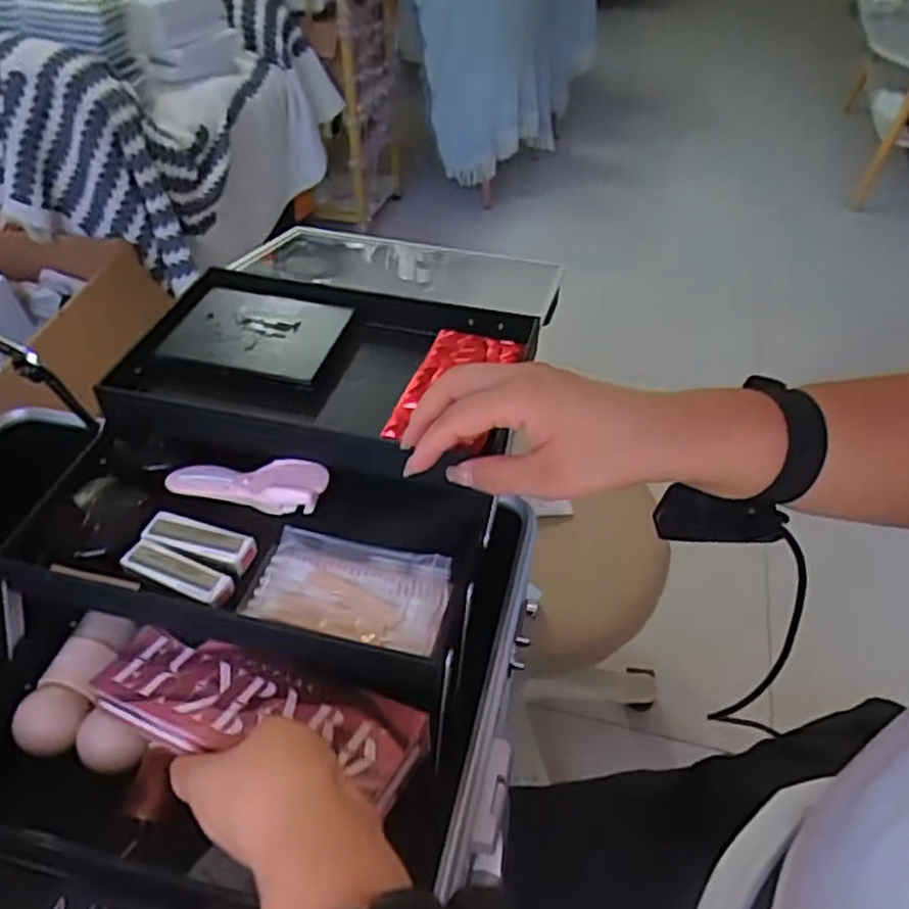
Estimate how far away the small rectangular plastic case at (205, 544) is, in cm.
44.6
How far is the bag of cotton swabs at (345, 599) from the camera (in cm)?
42.8
